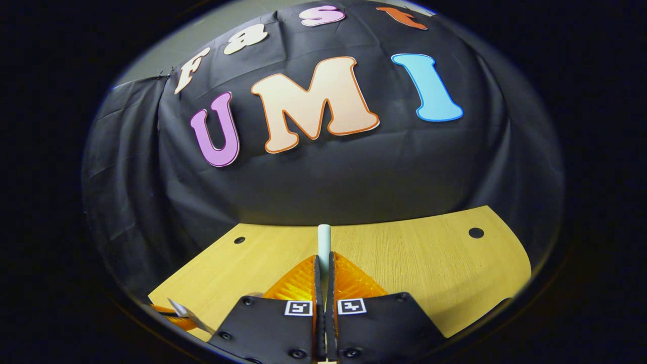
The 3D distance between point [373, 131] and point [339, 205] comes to 0.284 m.
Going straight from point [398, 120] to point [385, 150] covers 0.106 m.
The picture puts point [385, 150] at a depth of 0.421 m.
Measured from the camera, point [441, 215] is 0.455 m away.
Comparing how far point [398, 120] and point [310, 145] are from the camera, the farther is point [310, 145].
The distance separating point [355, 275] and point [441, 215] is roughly 0.529 m.
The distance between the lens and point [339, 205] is 0.529 m.
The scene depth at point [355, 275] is 0.098 m.
